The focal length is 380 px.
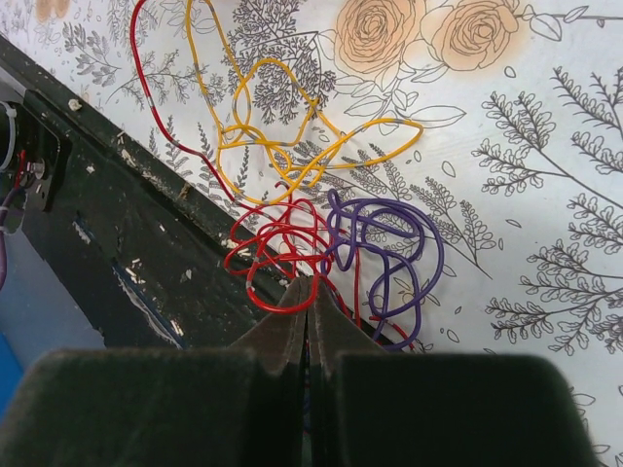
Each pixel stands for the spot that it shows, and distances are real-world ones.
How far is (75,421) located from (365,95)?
15.4 cm

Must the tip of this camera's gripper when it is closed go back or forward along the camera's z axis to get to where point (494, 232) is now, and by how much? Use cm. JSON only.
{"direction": "back", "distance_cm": 1.9}

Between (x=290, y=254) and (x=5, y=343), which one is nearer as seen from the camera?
(x=290, y=254)

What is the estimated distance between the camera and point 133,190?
26.9 centimetres

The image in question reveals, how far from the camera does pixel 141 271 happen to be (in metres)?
0.258

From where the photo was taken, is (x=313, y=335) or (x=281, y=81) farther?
(x=281, y=81)

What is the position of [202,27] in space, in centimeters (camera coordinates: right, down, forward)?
(-6.3, -12.1, 21.9)

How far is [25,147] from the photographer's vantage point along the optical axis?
14.02 inches

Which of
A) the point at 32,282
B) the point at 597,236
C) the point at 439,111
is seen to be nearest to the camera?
the point at 597,236

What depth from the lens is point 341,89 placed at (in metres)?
0.165

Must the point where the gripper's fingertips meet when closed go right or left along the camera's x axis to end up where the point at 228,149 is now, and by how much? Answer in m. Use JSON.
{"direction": "left", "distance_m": 0.044}

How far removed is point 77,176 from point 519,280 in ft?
1.094

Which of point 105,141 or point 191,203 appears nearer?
point 191,203

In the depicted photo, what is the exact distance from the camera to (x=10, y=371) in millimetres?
364

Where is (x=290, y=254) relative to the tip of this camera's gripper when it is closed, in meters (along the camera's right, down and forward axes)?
(-0.009, -0.011, 0.031)

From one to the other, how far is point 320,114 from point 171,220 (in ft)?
0.412

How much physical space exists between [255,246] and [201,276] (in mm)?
45

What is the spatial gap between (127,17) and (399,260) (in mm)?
261

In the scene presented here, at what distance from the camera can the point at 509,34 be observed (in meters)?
0.128

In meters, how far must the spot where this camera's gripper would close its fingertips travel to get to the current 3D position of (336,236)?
0.027

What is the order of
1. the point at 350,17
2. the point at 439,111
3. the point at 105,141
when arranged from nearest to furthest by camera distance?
the point at 439,111
the point at 350,17
the point at 105,141

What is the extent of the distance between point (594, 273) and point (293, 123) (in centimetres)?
13.2

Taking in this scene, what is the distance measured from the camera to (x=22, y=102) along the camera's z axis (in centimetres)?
38.8

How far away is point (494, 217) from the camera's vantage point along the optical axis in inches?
5.12

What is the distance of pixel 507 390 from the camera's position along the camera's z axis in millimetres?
32

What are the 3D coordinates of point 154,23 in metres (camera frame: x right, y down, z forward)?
(-0.103, -0.140, 0.247)

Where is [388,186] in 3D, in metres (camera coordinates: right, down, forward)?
(0.031, -0.020, 0.152)
